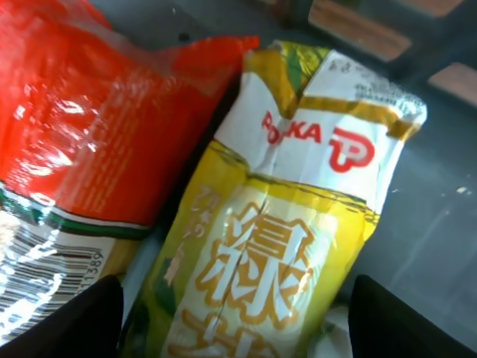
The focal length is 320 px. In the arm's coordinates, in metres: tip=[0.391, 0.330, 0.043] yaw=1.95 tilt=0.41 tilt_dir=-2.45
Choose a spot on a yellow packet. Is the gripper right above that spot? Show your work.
Yellow packet: at (279, 249)
Going straight down, the gripper lands at: (227, 293)
Error right in the image ≈ 0.014 m
Error up in the image ≈ 0.021 m
Image right, in the arm's axes = (cos(yaw), sin(yaw)) = (cos(1.95), sin(1.95)) = (-0.370, 0.929)
Image up, in the arm's axes = (-sin(yaw), cos(yaw)) = (-0.929, -0.370)
Move = error right · image right + error up · image up = 0.014 · (-0.370, 0.929) + 0.021 · (-0.929, -0.370) = (-0.025, 0.005) m
Goal = tip + move = (0.391, 0.330) + (-0.025, 0.005) = (0.366, 0.335) m
Length of the move = √((-0.025)² + 0.005²) = 0.025 m
Lined up (within 0.02 m)? 0.025 ≥ 0.02, so no
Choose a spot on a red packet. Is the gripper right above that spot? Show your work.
Red packet: at (41, 129)
Going straight down, the gripper lands at: (227, 293)
Error right in the image ≈ -0.046 m
Error up in the image ≈ 0.046 m
Image right, in the arm's axes = (cos(yaw), sin(yaw)) = (cos(1.95), sin(1.95)) = (-0.370, 0.929)
Image up, in the arm's axes = (-sin(yaw), cos(yaw)) = (-0.929, -0.370)
Move = error right · image right + error up · image up = -0.046 · (-0.370, 0.929) + 0.046 · (-0.929, -0.370) = (-0.026, -0.060) m
Goal = tip + move = (0.391, 0.330) + (-0.026, -0.060) = (0.365, 0.270) m
Length of the move = √((-0.026)² + (-0.060)²) = 0.065 m
Lined up (within 0.02 m)? 0.065 ≥ 0.02, so no
